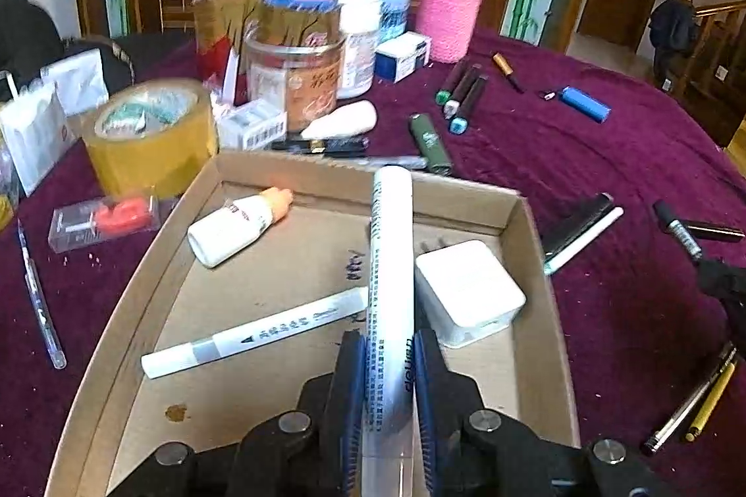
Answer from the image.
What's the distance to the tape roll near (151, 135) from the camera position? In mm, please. 236 mm.
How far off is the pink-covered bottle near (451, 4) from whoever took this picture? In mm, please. 450 mm.
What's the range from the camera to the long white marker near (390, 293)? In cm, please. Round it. 13 cm.
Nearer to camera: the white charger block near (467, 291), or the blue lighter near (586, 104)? The white charger block.
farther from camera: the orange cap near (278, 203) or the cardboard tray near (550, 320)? The orange cap.
